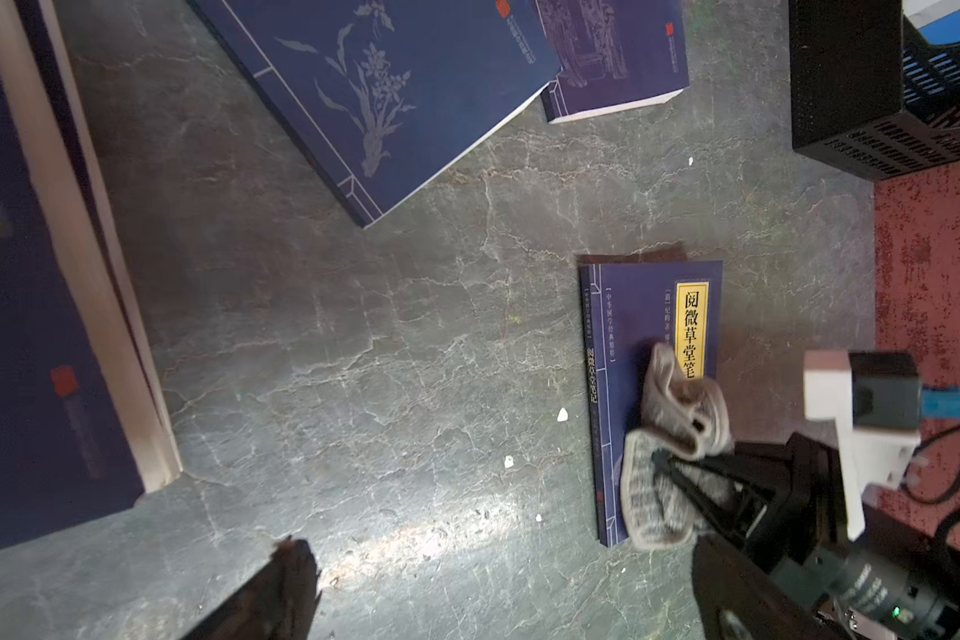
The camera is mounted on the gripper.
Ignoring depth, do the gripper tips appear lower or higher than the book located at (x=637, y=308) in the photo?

lower

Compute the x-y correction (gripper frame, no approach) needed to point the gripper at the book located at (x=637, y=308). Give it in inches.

right 3.9 in, down 0.8 in

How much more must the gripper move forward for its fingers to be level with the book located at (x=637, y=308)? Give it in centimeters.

20.0 cm

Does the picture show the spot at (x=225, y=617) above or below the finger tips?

below

